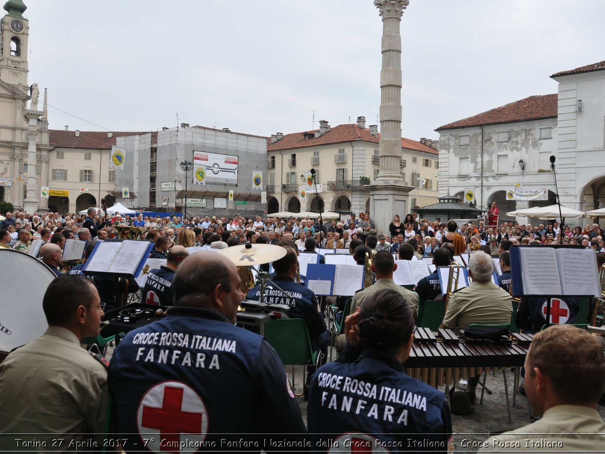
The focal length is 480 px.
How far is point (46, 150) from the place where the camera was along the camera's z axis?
60.8 meters

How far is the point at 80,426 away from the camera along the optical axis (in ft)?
7.68

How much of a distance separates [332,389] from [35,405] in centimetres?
144

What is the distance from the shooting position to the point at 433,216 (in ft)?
93.0

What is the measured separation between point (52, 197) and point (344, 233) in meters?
60.7

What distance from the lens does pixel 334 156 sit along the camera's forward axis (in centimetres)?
5375

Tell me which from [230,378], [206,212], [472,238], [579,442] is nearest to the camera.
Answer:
[579,442]

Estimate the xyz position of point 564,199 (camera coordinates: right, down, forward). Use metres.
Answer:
(16.99, -1.77, 31.40)

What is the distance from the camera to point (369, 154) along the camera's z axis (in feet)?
172

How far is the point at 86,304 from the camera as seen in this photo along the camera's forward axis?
105 inches

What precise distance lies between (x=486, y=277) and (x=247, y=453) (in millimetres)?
3856

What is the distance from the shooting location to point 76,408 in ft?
7.64

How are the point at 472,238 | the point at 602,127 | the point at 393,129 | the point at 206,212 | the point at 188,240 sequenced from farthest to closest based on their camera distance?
1. the point at 206,212
2. the point at 602,127
3. the point at 393,129
4. the point at 472,238
5. the point at 188,240

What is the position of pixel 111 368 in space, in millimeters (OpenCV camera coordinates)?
(-904, 668, 2226)

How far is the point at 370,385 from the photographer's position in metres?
2.13

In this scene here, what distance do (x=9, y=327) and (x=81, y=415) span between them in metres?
2.00

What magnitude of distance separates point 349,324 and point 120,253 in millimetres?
4698

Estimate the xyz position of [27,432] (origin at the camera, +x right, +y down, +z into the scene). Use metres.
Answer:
(-1.32, 0.99, 2.26)

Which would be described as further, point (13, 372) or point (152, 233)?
point (152, 233)

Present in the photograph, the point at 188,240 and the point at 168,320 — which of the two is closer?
the point at 168,320

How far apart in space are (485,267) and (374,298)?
3.25 m

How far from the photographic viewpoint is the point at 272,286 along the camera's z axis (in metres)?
5.06
